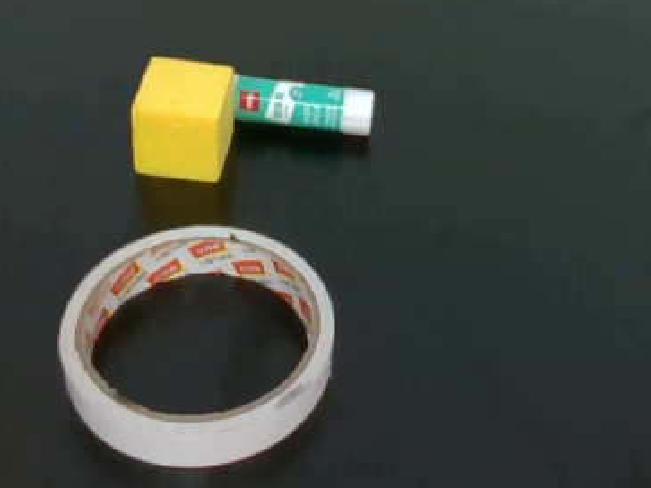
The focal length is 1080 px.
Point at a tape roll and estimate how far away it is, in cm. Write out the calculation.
Pixel: (151, 436)
Opposite edges: (60, 347), (330, 347)
Span in pixels = 330 - 60 = 270 px
Real span ≈ 9.0 cm
Depth = focal length · real span / span in pixels = 1080 · 9.0 / 270 = 36.0 cm
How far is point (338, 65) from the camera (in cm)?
53.6
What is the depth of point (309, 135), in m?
0.491
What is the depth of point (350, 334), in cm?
40.8
